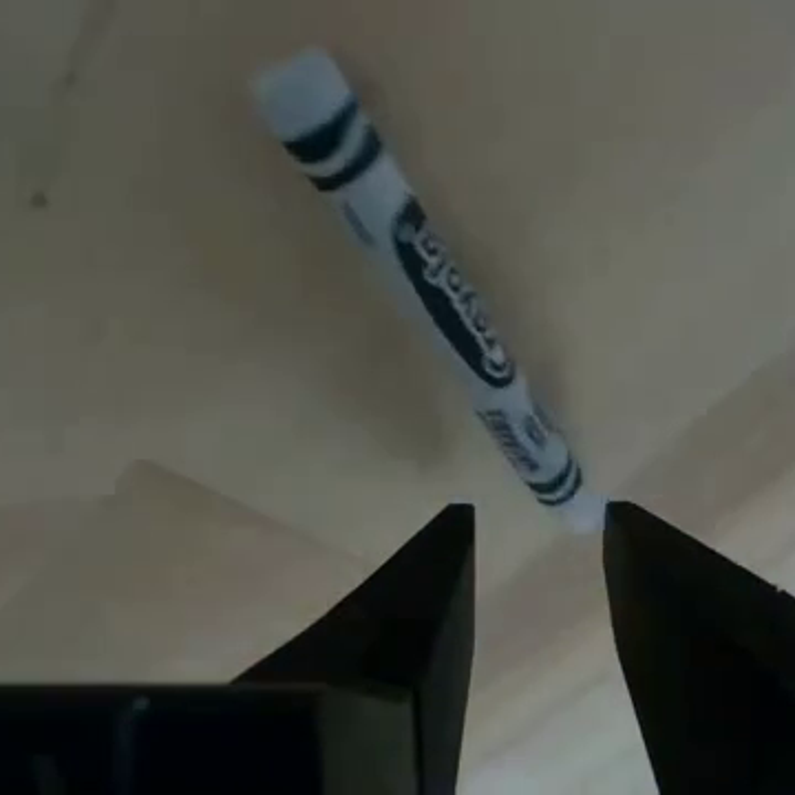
How far are the fingers' ends from the single silver-grey crayon? Measure in centimetres. Return JSON. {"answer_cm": 4.3}
